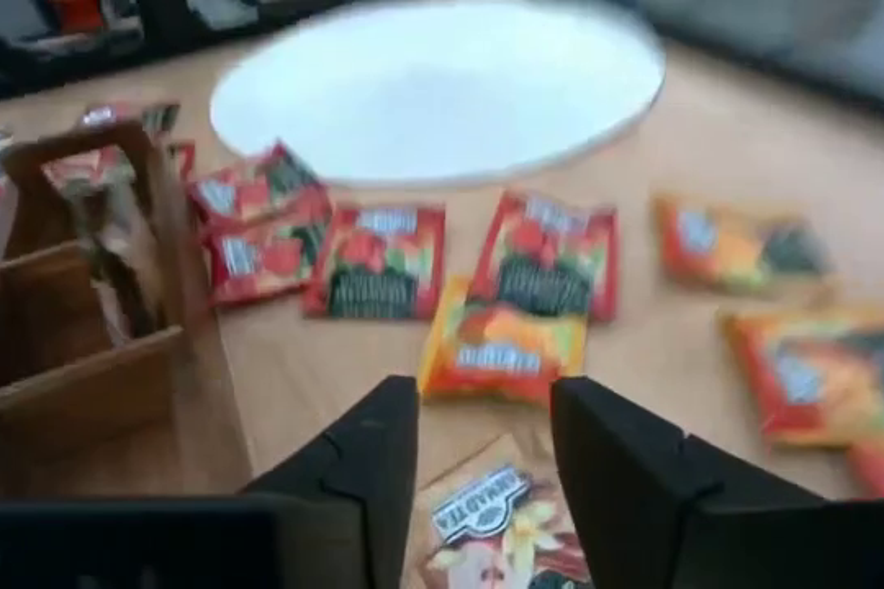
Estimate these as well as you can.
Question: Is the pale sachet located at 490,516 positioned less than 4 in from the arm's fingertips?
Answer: Yes.

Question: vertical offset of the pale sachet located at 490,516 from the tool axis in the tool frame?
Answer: Down by 2.8 in.

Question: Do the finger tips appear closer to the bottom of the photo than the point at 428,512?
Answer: No.

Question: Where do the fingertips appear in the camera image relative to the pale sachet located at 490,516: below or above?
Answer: Above.

